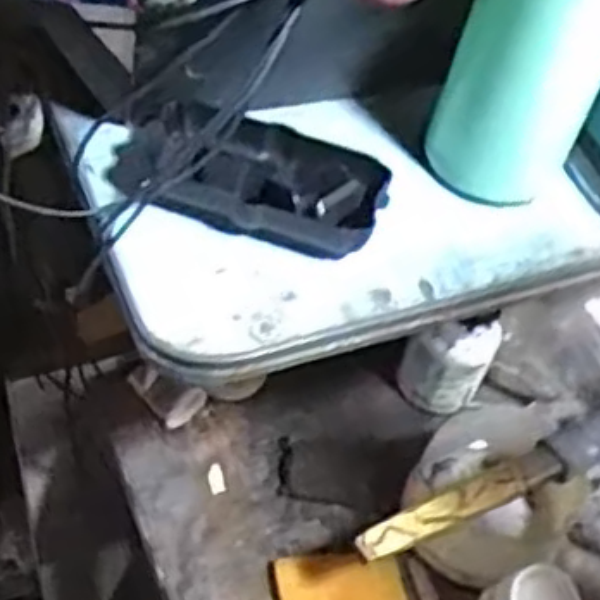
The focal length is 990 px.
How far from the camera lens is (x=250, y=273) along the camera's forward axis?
44.5cm

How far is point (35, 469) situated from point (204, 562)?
0.574 feet

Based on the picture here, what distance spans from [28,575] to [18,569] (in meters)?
0.011

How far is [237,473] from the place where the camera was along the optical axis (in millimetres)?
594

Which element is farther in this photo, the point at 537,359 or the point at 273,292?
the point at 537,359

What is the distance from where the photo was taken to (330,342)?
17.25 inches

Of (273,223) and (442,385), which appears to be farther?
(442,385)

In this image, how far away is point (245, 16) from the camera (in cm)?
40.7

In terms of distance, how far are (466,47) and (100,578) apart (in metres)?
0.557

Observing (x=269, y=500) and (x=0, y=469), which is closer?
(x=269, y=500)

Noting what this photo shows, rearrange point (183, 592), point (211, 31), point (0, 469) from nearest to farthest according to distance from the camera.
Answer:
1. point (211, 31)
2. point (183, 592)
3. point (0, 469)

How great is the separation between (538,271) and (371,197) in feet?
0.287

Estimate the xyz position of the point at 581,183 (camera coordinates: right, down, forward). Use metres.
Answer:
(0.137, -0.056, 0.501)

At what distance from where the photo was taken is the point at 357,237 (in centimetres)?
44.2

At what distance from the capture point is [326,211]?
44.1 centimetres

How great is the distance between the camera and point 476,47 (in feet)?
1.535

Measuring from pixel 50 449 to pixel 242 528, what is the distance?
16.1 centimetres

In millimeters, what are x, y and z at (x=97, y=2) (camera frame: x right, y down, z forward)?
(-76, -111, 370)

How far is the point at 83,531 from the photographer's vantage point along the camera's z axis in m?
0.737

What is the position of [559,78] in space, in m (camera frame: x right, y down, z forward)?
(0.116, -0.099, 0.465)

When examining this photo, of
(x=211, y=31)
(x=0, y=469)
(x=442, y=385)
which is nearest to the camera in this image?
(x=211, y=31)

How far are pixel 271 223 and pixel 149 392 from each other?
0.638 ft

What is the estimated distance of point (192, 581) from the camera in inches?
21.61
